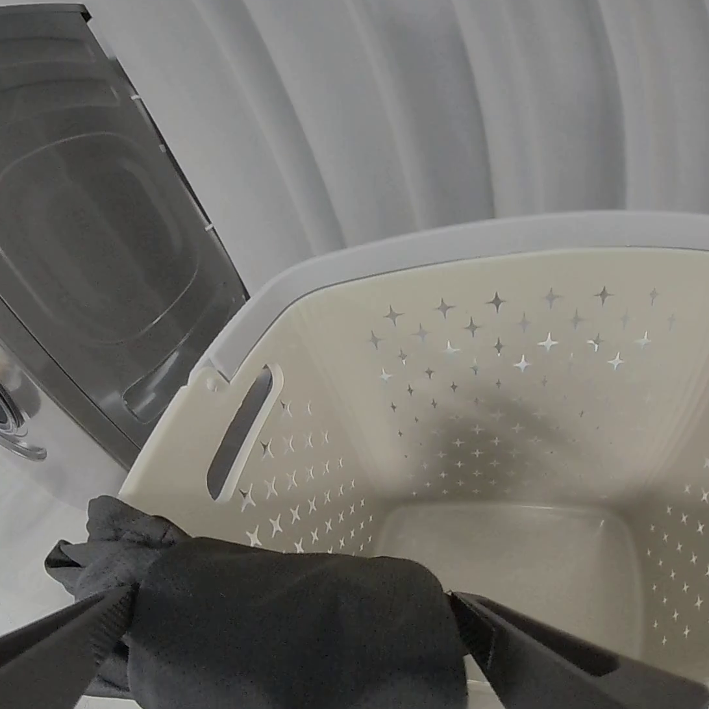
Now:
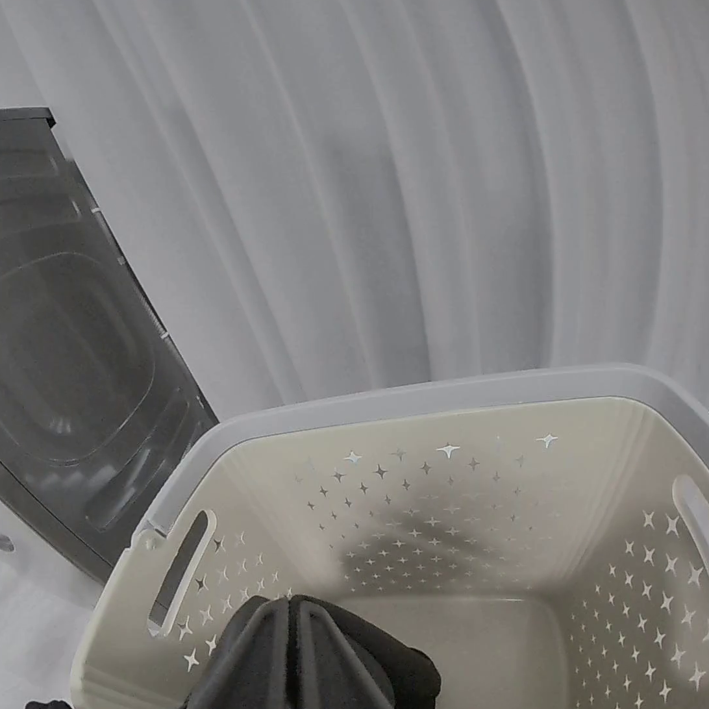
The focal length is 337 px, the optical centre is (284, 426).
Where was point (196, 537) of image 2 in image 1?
[261, 393]
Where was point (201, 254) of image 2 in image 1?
[249, 141]
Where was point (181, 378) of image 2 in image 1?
[226, 275]
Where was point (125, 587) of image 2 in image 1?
[180, 430]
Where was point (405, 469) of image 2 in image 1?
[499, 324]
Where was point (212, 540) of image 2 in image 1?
[278, 401]
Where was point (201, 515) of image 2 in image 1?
[266, 370]
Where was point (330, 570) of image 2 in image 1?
[394, 465]
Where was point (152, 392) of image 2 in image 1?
[196, 284]
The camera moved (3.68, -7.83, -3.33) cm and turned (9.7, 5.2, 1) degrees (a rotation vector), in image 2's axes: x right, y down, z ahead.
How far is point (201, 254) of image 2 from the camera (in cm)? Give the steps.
In image 1: (249, 141)
Lens distortion: too large to triangulate
Depth ≈ 54.1 cm
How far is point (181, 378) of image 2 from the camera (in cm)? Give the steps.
In image 1: (226, 275)
Lens distortion: too large to triangulate
Depth ≈ 62.0 cm
